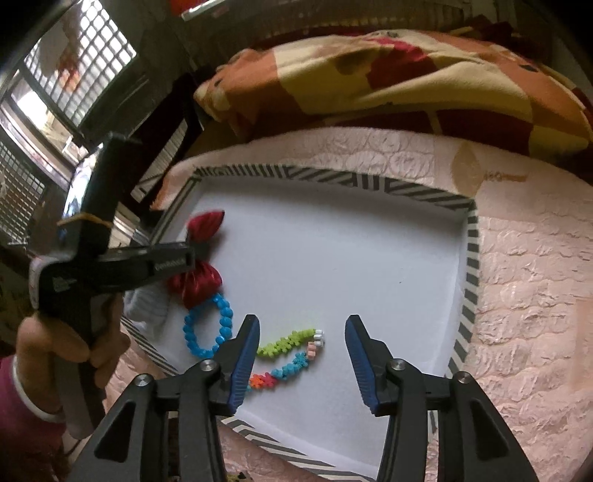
Input: How far is it from the spot at pixel (x=166, y=387) over to the tray at pixel (x=471, y=267)?
(A) 18.9 centimeters
(B) 8.8 centimeters
(C) 40.6 centimeters
Output: A
Input: What depth would a depth sensor at the camera report for the tray at pixel (x=471, y=267)?
(A) 12.9 centimeters
(B) 60.4 centimeters
(C) 27.9 centimeters
Output: A
Input: Camera-to-spot at pixel (x=323, y=331) range?
(A) 17.1 centimeters
(B) 11.3 centimeters
Output: A
Input: How far is the spot at pixel (x=275, y=249) to the spot at pixel (x=348, y=227)?
(A) 0.8 centimeters
(B) 3.3 centimeters
(C) 1.6 centimeters
(D) 7.0 centimeters
Output: D
Input: Distance of the spot at pixel (x=166, y=387) from camera < 10 centimeters?
(A) Yes
(B) No
Output: A
